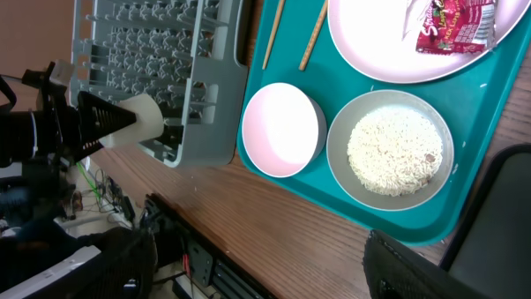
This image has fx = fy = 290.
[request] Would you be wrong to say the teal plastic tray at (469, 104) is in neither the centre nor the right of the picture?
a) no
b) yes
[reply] b
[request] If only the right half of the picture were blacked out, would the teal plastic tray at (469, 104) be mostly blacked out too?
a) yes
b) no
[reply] a
